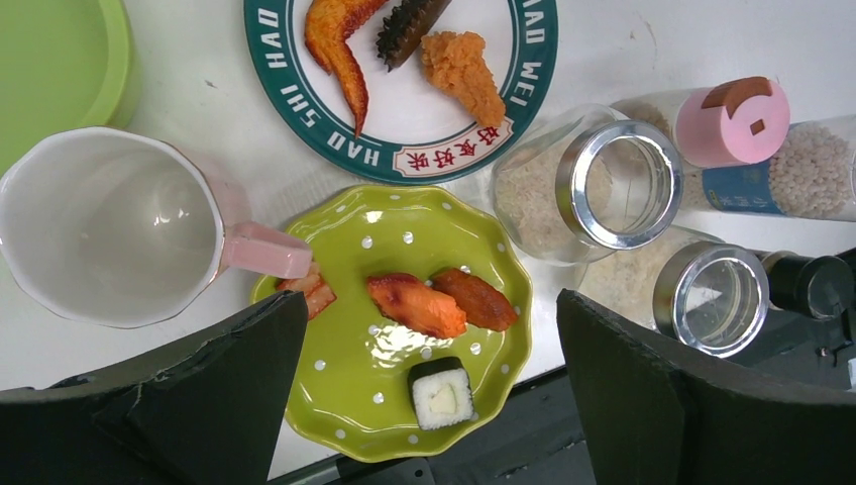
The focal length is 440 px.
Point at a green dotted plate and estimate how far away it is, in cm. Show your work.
Pixel: (388, 229)
Opposite edges: (408, 456), (410, 189)
Size in the image = √((410 − 408)² + (456 − 189)²) = 267 px
True size ≈ 18.9 cm
Depth = focal length × true size / size in the image = 440 × 18.9 / 267 = 31.1 cm
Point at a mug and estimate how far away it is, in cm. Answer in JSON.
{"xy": [129, 226], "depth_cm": 25.2}
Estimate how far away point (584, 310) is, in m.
0.123
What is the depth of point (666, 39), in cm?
33.8
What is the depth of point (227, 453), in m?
0.095
